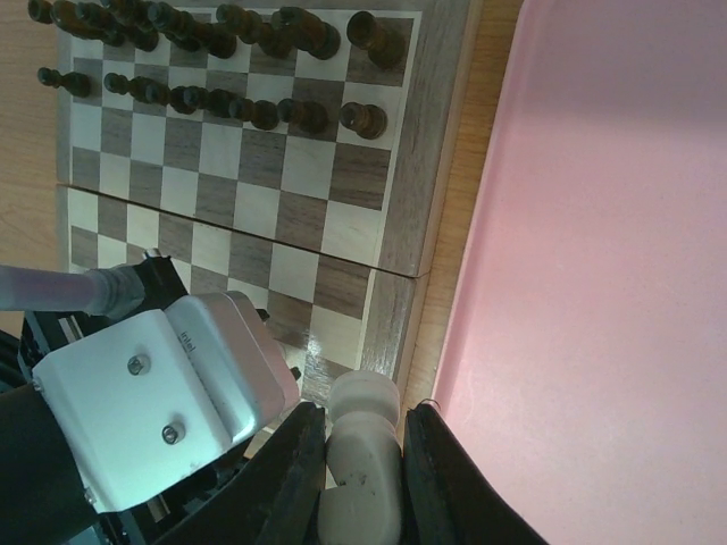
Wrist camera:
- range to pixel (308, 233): 24 cm
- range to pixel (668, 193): 19 cm
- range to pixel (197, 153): 27 cm
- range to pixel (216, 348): 12 cm
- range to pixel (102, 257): 32 cm
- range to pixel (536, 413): 23 cm
